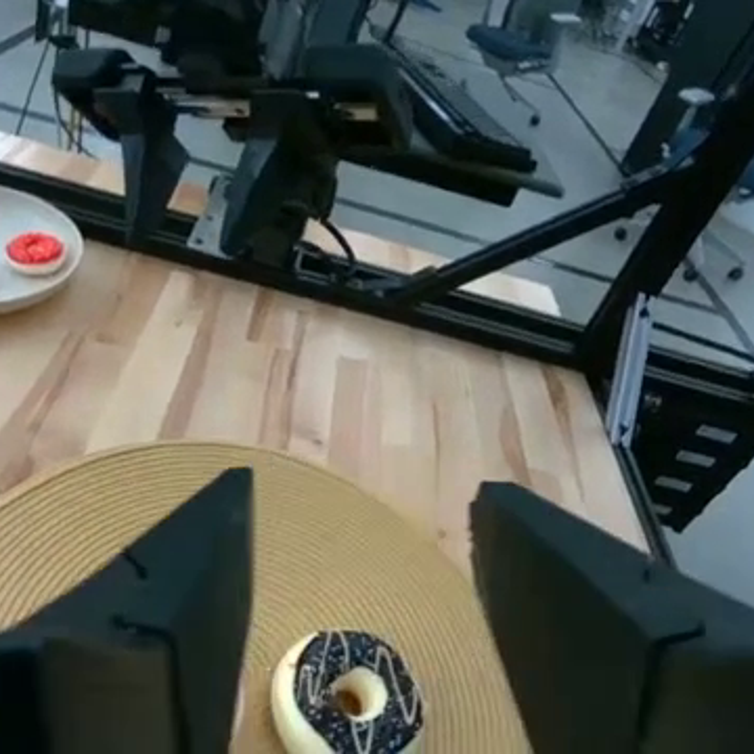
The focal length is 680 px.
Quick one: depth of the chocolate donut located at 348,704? 37 cm.
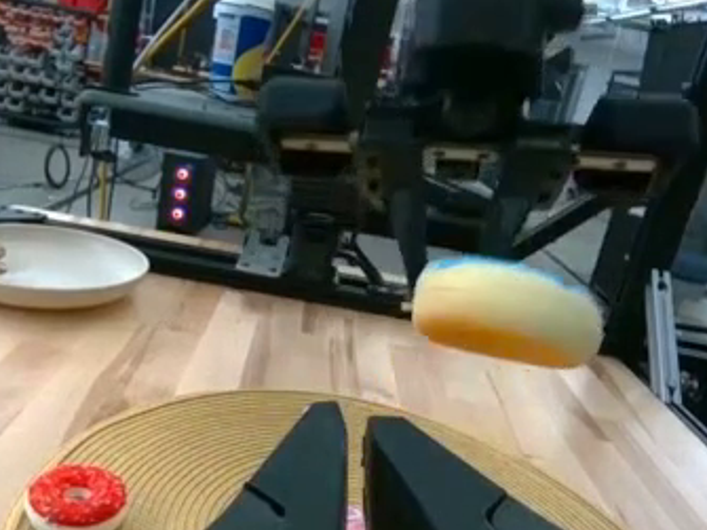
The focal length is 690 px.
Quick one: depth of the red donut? 32 cm.
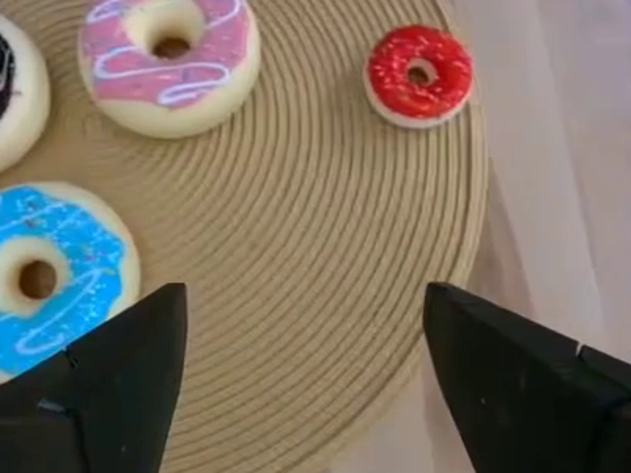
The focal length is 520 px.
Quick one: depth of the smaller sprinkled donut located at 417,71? 23 cm.
